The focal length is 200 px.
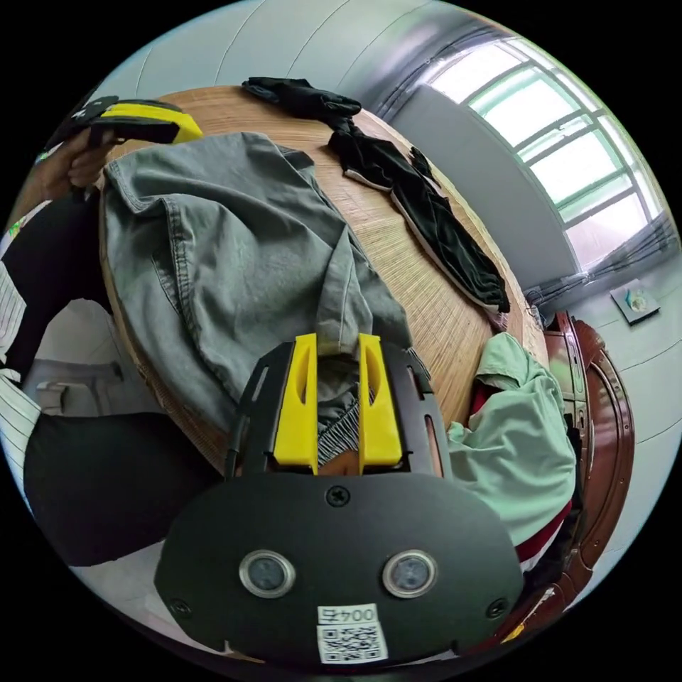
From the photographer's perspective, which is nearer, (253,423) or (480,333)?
(253,423)

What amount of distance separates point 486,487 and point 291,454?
30.8 centimetres

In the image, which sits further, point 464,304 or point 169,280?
point 464,304

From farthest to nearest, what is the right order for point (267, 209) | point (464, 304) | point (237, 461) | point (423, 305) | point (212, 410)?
point (464, 304), point (423, 305), point (267, 209), point (212, 410), point (237, 461)

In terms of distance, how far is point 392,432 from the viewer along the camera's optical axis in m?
0.067

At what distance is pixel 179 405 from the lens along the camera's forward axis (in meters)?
0.148

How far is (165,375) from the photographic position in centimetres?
12.6

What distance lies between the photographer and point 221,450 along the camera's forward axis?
0.505 ft

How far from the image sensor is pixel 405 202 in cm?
42.3

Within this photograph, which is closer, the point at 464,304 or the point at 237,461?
the point at 237,461

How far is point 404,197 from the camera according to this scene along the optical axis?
42.8cm

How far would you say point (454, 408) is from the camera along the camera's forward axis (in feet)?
1.119

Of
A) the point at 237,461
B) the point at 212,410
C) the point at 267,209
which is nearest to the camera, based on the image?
the point at 237,461

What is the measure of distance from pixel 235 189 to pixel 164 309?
0.208 metres

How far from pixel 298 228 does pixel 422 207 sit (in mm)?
429

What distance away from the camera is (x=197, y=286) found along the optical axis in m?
0.156

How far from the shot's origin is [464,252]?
49.7 cm

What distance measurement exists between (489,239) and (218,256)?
4.954ft

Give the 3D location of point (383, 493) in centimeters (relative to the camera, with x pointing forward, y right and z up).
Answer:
(4.5, 1.2, -4.0)

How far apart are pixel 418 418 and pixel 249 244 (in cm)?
23.1

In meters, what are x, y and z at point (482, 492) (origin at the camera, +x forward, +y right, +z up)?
(0.188, 0.201, -0.207)

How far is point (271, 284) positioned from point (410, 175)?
0.531 m

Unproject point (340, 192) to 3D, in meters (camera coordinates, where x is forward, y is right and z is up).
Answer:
(0.346, 0.001, 0.324)
